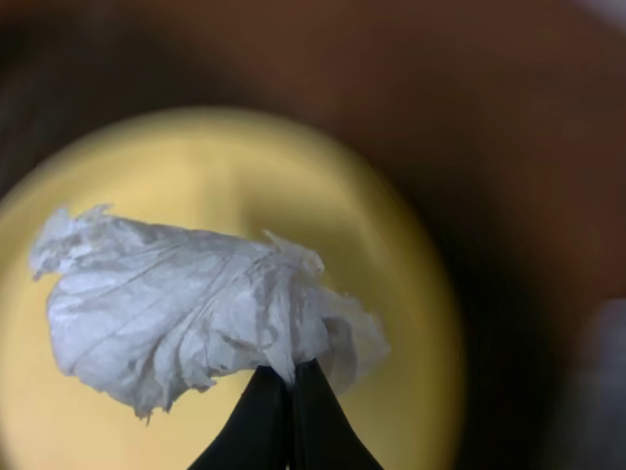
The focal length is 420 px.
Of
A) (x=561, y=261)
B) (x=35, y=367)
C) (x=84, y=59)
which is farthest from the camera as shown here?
(x=561, y=261)

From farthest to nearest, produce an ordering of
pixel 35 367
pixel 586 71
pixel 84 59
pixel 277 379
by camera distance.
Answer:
pixel 586 71
pixel 84 59
pixel 35 367
pixel 277 379

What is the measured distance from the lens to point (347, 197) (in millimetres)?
184

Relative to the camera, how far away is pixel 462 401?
18.4cm

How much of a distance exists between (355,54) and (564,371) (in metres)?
0.18

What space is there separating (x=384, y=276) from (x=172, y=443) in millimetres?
104

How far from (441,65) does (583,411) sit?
17.8 cm

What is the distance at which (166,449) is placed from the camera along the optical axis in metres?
0.15

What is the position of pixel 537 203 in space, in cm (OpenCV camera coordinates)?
(11.3, -1.6, 22.2)

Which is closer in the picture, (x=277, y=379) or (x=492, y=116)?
(x=277, y=379)

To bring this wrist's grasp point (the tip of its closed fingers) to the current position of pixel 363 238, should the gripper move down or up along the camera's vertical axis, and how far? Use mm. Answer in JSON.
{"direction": "up", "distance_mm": 33}

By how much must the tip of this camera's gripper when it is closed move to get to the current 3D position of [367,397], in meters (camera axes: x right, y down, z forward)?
(0.028, 0.029, 0.074)

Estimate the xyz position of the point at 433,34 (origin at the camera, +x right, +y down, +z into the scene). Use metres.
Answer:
(0.064, -0.108, 0.230)

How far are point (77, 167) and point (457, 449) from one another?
190 mm

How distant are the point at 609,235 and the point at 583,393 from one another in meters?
0.08

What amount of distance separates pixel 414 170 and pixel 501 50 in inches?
3.80

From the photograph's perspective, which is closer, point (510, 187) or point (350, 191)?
point (350, 191)

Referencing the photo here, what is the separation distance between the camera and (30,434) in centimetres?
13.8

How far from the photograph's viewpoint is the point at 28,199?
0.485 ft

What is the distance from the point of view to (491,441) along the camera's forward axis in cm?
18.3

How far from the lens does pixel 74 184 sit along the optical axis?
155 millimetres

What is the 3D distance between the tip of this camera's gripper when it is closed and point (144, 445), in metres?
0.08

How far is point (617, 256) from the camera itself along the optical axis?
22.7 centimetres

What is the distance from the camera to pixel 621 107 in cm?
25.3

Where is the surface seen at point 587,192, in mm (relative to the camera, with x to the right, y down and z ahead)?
(145, -22, 232)

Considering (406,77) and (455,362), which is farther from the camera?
(406,77)

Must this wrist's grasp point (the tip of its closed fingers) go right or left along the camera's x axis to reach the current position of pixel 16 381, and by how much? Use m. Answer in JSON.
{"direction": "left", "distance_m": 0.096}
